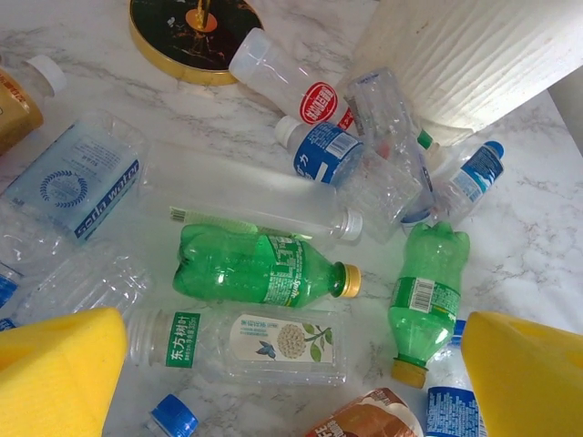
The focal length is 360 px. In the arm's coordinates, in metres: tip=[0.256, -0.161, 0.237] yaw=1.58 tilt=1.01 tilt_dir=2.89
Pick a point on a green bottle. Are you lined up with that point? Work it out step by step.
Green bottle: at (225, 264)
Where the gripper would land if lowered vertically: (198, 361)
Error right in the picture ≈ 0.011 m
Error up in the picture ≈ 0.069 m
Picture right, in the arm's axes = (cos(yaw), sin(yaw)) = (cos(1.58), sin(1.58)) = (-0.009, 1.000)
Picture up, in the arm's axes = (-sin(yaw), cos(yaw)) = (-1.000, -0.009)
Move = error right × picture right + error up × picture up = 0.011 × (-0.009, 1.000) + 0.069 × (-1.000, -0.009) = (-0.069, 0.010) m
Goal = tip + move = (0.256, -0.161) + (-0.069, 0.010) = (0.187, -0.151) m
Length of the move = √((-0.069)² + 0.010²) = 0.070 m
Lined up (within 0.02 m)? 0.070 ≥ 0.02, so no
